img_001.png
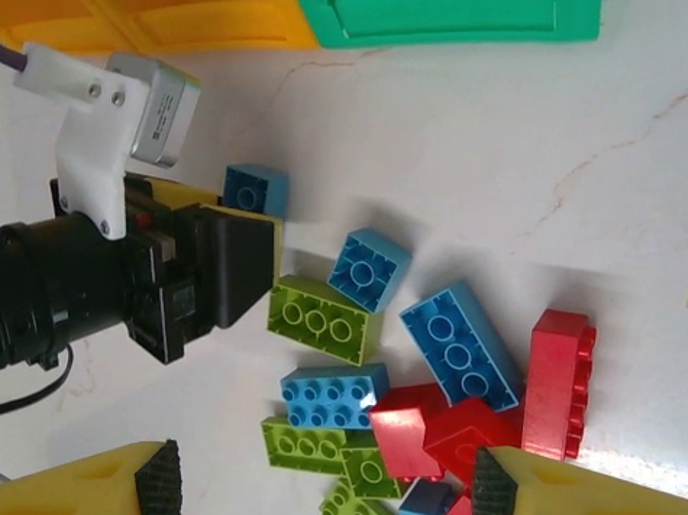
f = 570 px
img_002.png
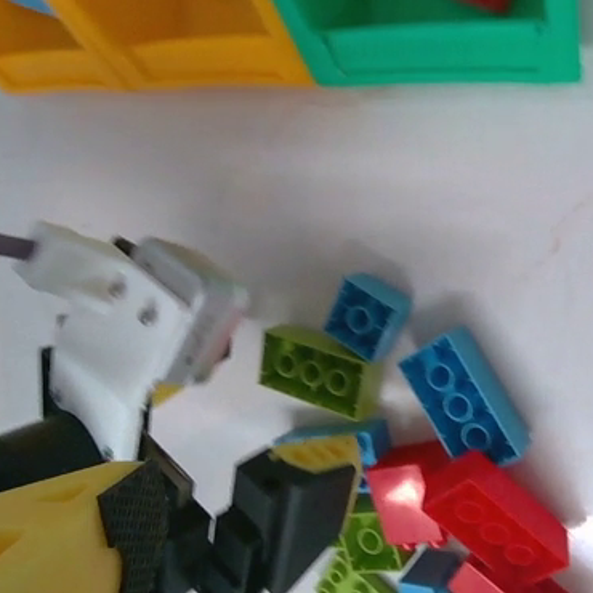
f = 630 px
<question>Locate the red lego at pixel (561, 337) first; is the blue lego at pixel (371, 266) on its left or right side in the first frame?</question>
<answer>Left</answer>
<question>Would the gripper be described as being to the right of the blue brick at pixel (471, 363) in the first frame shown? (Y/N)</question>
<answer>N</answer>
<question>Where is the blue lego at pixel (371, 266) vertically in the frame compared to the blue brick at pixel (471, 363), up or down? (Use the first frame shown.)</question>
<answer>Up</answer>
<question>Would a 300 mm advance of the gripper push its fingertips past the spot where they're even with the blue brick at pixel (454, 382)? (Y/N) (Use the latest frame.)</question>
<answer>Y</answer>
